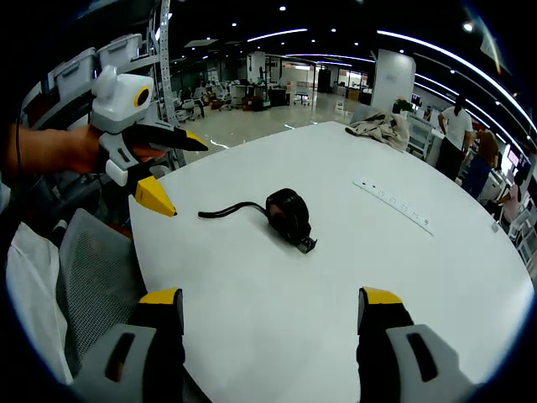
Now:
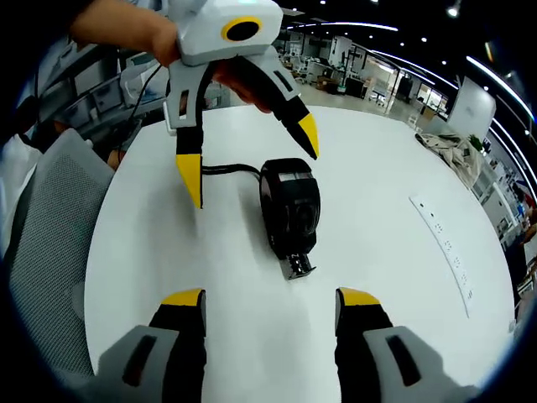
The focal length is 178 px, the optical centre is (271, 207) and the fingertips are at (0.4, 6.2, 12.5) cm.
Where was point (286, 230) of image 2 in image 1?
[297, 225]
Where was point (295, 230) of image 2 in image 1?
[301, 224]
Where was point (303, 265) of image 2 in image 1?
[310, 242]
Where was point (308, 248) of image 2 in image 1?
[308, 232]
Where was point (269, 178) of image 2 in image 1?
[277, 203]
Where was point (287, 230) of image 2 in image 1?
[297, 225]
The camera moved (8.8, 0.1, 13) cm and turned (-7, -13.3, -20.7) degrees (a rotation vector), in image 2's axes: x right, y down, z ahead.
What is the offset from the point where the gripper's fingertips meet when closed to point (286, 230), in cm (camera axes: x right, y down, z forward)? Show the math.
In image 1: (297, 225)
Lens distortion: small
With the camera's turn undone = (297, 225) rotated by (7, 13.3, 20.7) degrees = (335, 220)
Shift in x = 335 - 286 = 49 px
Pixels from centre = 335 - 271 = 64 px
Depth = (focal length * move right - pixels from centre * move ahead) / shift = (178 * 8.8 - 64 * 13) / 49 = (1566.4 - 832) / 49 = 734.4 / 49 = 15.0 cm
Right of the camera = (x - centre x) * depth / focal length = (286 - 271) * 15.0 / 178 = 1.3 cm
Down from the camera = (y - centre y) * depth / focal length = (230 - 207) * 15.0 / 178 = 1.9 cm
From the fingertips = (right, down, depth) - fingertips = (1.3, 1.9, 15.0) - (0.4, 6.2, 12.5) = (0.9, -4.3, 2.5) cm
Between the fingers? no
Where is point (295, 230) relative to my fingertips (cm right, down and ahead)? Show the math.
In image 1: (301, 224)
Lens distortion: small
With the camera's turn undone = (301, 224) rotated by (7, 13.3, 20.7) degrees = (340, 221)
Shift in x = 340 - 295 = 45 px
Pixels from centre = 340 - 271 = 69 px
Depth = (focal length * move right - pixels from centre * move ahead) / shift = (178 * 8.8 - 69 * 13) / 45 = (1566.4 - 897) / 45 = 669.4 / 45 = 14.9 cm
Right of the camera = (x - centre x) * depth / focal length = (295 - 271) * 14.9 / 178 = 2.0 cm
Down from the camera = (y - centre y) * depth / focal length = (230 - 207) * 14.9 / 178 = 1.9 cm
From the fingertips = (right, down, depth) - fingertips = (2.0, 1.9, 14.9) - (0.4, 6.2, 12.5) = (1.6, -4.3, 2.4) cm
Between the fingers? no
